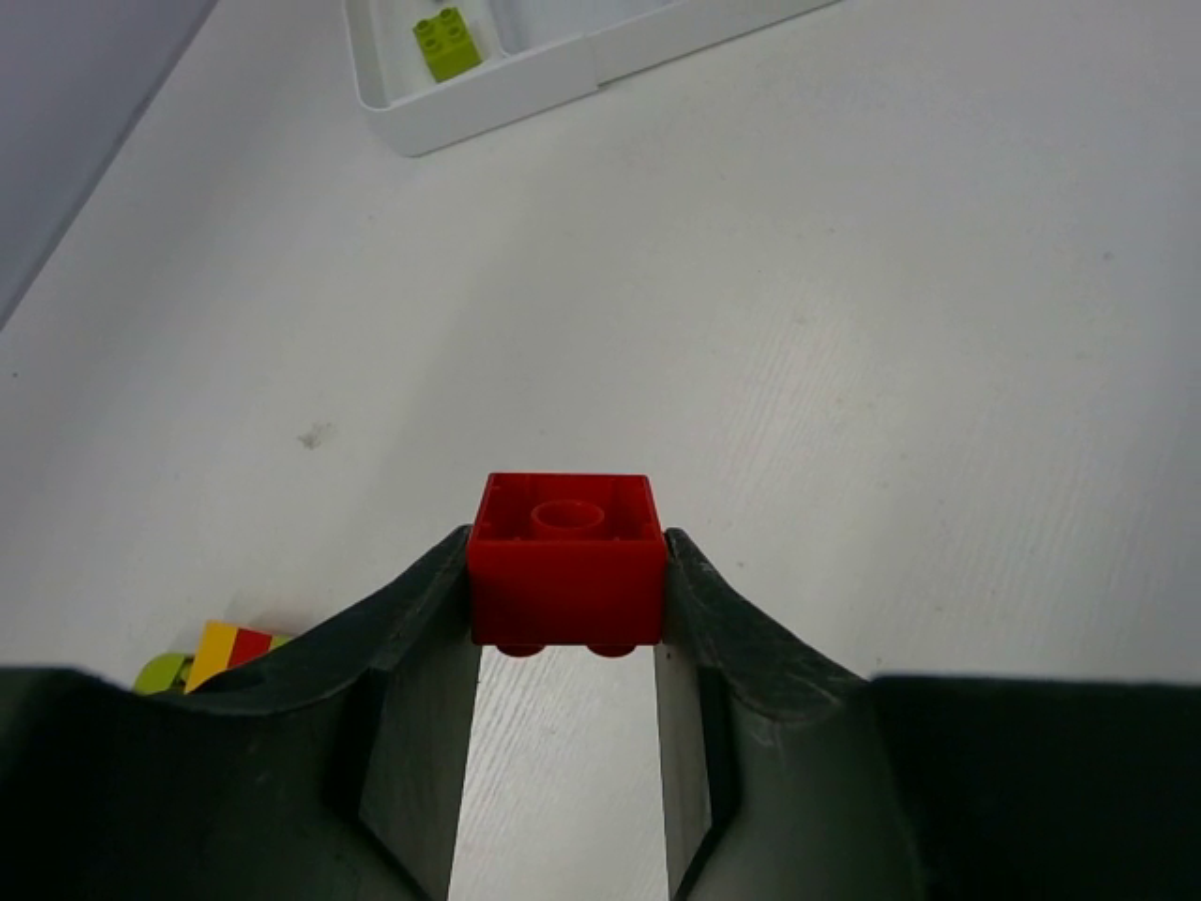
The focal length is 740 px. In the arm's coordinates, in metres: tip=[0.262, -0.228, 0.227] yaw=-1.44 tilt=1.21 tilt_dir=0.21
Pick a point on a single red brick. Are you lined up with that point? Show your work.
Single red brick: at (565, 562)
Spot straight below the gripper: (565, 546)
Gap right in the picture ≈ 0.007 m
Gap up in the picture ≈ -0.009 m
Picture right, in the arm's axes = (cos(yaw), sin(yaw)) = (cos(-1.44), sin(-1.44)) = (0.130, -0.991)
Picture up, in the arm's axes = (-sin(yaw), cos(yaw)) = (0.991, 0.130)
Move = gap right × picture right + gap up × picture up = 0.007 × (0.130, -0.991) + (-0.009) × (0.991, 0.130) = (-0.008, -0.008) m
New position = tip + move = (0.262, -0.228) + (-0.008, -0.008) = (0.254, -0.236) m
Length of the move = √((-0.008)² + (-0.008)²) = 0.011 m
Lined up (within 0.02 m)? 0.011 < 0.02, so yes
